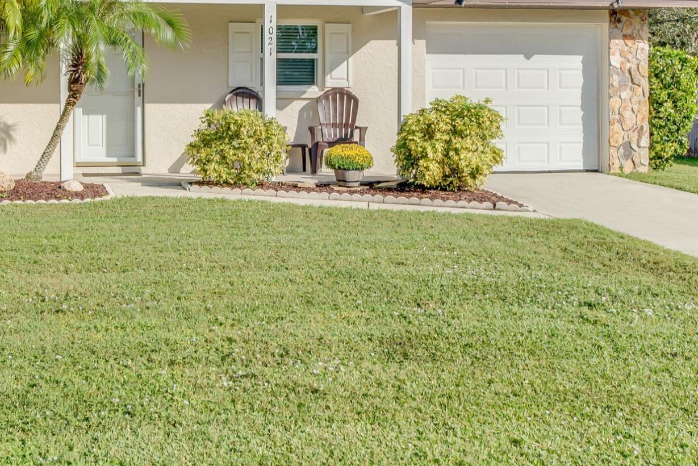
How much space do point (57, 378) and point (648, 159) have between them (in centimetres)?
1119

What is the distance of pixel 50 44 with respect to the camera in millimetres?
8789

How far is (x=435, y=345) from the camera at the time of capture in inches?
192

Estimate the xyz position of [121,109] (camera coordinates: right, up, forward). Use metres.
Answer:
(-3.23, 1.73, 11.34)

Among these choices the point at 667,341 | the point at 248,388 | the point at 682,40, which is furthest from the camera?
the point at 682,40

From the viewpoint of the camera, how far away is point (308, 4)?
1069 cm

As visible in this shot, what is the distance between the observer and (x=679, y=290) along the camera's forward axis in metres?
6.30

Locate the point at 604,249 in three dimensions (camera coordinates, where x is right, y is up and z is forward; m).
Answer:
(2.03, -0.08, 7.48)

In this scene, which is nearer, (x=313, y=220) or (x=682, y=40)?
(x=313, y=220)

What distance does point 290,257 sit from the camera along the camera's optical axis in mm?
6601

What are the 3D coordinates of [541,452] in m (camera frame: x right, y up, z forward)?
(0.73, -0.85, 3.74)

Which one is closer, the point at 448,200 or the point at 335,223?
the point at 335,223

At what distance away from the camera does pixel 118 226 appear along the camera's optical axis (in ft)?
24.5

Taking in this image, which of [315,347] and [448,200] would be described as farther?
[448,200]

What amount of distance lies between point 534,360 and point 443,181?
5.55 m

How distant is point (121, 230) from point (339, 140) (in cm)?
492

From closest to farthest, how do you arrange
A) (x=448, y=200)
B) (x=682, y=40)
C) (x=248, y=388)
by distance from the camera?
(x=248, y=388) → (x=448, y=200) → (x=682, y=40)

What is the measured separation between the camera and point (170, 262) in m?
6.29

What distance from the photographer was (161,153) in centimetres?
1141

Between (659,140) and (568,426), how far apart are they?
10420mm

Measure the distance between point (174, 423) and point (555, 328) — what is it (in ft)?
8.29

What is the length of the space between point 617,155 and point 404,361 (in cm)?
943

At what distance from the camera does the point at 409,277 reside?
6.18 m
